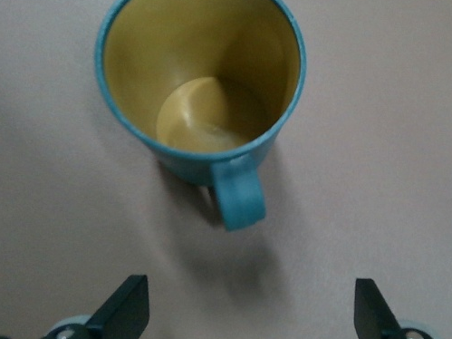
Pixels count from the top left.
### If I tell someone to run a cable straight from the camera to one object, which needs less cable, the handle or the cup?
the handle

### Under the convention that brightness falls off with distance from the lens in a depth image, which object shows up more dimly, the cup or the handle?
the cup

